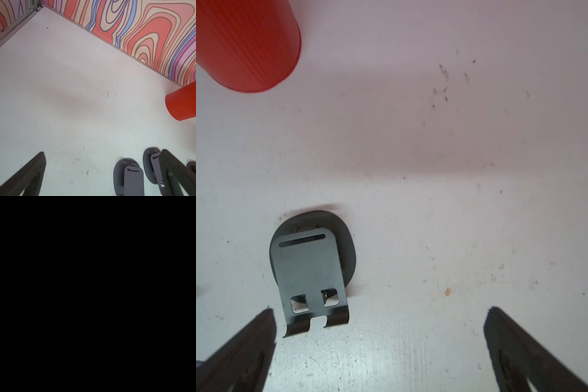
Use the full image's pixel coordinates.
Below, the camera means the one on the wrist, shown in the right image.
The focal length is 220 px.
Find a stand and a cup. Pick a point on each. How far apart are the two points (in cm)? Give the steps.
Stand: pixel (311, 267), depth: about 20.3 cm
Cup: pixel (243, 44), depth: about 18.6 cm
Offset across the image: about 18.9 cm
Depth offset = 20.3 - 18.6 = 1.7 cm
Distance = sqrt(offset across the image^2 + depth offset^2) = sqrt(18.9^2 + 1.7^2) = 19.0 cm
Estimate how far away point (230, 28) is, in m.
0.169
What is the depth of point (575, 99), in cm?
26.2
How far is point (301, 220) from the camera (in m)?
0.223
